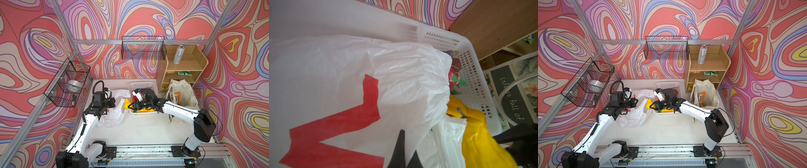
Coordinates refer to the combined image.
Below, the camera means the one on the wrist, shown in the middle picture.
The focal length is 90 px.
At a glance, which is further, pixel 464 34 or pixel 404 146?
pixel 464 34

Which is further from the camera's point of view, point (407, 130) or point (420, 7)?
point (420, 7)

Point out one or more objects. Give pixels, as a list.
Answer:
- dragon fruit (454, 77)

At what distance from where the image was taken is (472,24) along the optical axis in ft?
1.463

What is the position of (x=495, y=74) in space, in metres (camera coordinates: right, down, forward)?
(0.388, -0.032, 0.399)

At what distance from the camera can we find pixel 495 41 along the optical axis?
35.9 centimetres

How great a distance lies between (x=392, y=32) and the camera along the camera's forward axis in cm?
39.0

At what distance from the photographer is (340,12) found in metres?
0.330

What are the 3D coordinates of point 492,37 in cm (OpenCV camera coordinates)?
(34.8, -16.5, 37.0)

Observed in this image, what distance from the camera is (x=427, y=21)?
1.720ft

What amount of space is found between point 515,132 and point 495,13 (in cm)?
44.7

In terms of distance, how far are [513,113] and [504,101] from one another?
1.79 inches

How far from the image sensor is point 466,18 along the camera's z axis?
0.473 m

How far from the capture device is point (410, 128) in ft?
0.340

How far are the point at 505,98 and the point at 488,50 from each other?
0.612ft

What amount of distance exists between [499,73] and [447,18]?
35.8cm

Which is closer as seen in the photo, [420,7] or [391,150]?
[391,150]

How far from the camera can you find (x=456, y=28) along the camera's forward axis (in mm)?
522
